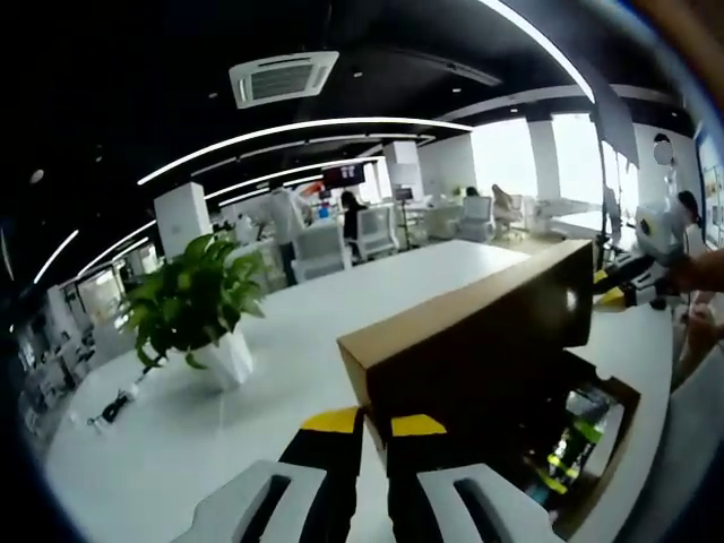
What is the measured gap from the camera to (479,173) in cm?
434.7

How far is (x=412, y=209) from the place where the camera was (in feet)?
11.849

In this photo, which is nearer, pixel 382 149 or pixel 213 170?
pixel 213 170

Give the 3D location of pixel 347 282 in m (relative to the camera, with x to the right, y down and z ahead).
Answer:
(-0.104, -0.059, 0.923)

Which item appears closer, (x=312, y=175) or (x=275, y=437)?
(x=275, y=437)

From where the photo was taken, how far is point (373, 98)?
298.3cm

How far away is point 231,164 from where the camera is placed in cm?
405.8

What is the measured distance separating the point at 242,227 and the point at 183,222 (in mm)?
1424

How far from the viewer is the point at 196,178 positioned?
3875mm

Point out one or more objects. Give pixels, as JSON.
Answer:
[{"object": "lid", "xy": [475, 341]}]

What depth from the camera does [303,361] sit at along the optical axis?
50.8cm

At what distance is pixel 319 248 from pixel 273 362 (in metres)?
1.655

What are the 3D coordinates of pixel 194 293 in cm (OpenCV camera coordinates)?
(-32.9, -0.7, 34.6)

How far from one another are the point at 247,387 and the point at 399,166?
3.594 m

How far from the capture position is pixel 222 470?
0.821 ft

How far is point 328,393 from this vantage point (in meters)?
0.410

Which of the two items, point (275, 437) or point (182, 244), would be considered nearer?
point (275, 437)

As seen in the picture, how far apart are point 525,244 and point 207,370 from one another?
409.9cm
